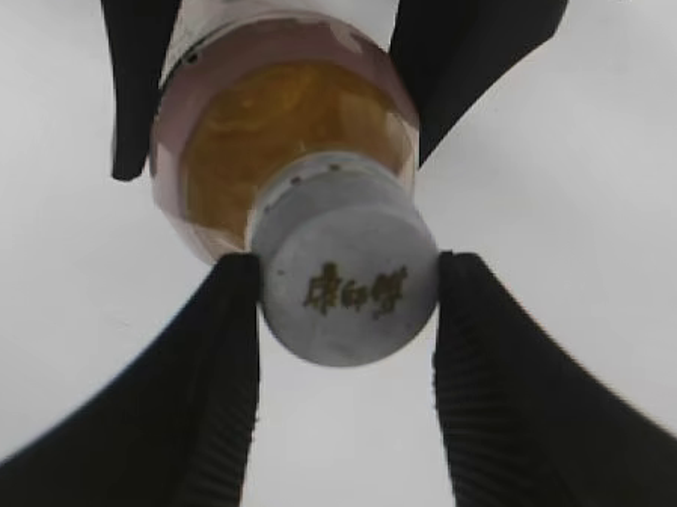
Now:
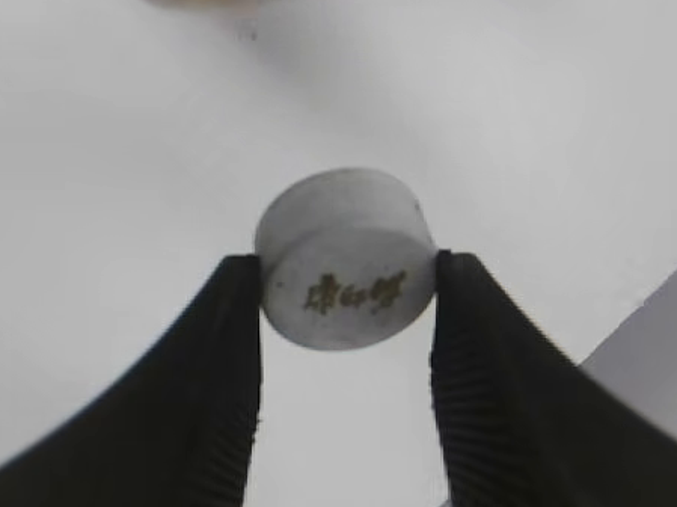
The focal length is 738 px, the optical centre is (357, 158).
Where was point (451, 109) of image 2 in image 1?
[550, 241]
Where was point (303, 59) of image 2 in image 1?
hidden
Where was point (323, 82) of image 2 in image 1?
hidden
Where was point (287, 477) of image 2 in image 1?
out of view
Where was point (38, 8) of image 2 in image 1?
[137, 213]
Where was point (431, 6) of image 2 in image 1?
[516, 146]
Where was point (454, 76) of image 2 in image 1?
[549, 209]
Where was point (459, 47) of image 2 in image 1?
[550, 180]
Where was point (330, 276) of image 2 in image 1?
moved
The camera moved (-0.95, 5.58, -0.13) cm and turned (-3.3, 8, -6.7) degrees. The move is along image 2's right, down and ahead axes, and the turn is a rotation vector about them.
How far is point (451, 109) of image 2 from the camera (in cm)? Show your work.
Same point in image 1: (550, 241)
Lens distortion: small
With the camera's turn undone = (550, 241) rotated by (3.3, -8, 6.7) degrees = (434, 212)
Shift in y = 212 - 109 = 103 px
Pixels from centre = 212 - 158 = 54 px
Depth = (focal length * move down - pixels from centre * move ahead) / shift = (738 * 5.58 - 54 * (-0.13)) / 103 = (4118.04 - (-7.02)) / 103 = 4125.06 / 103 = 40.0 cm
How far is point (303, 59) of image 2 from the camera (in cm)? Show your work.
Same point in image 1: hidden, so can't triangulate
Depth by eye ≈ 36.3 cm
